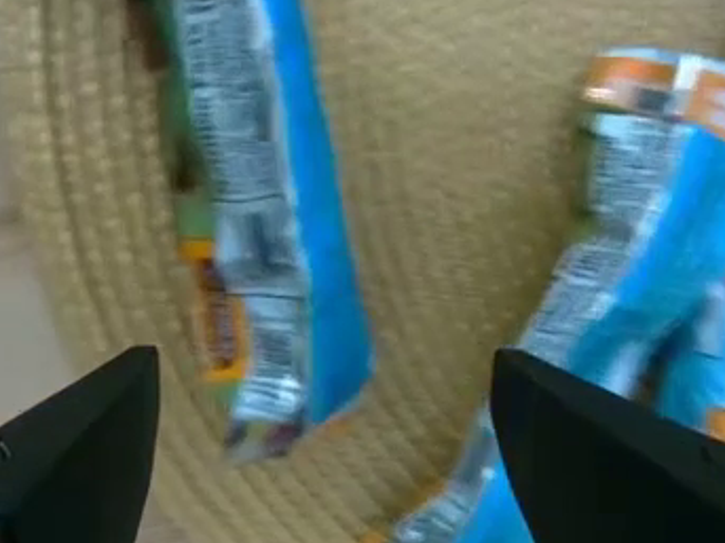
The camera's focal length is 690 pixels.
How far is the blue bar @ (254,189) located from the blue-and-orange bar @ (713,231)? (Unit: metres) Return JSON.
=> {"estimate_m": 0.087}
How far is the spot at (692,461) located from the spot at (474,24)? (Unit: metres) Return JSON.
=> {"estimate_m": 0.101}
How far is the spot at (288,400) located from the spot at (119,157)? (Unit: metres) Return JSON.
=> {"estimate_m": 0.059}
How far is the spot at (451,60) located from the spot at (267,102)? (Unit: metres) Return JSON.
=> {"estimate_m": 0.053}
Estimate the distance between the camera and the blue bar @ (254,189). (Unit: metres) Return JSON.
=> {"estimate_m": 0.113}
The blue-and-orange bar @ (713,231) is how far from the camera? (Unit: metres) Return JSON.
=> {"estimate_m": 0.138}
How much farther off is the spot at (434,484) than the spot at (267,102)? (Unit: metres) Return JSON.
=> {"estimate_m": 0.058}
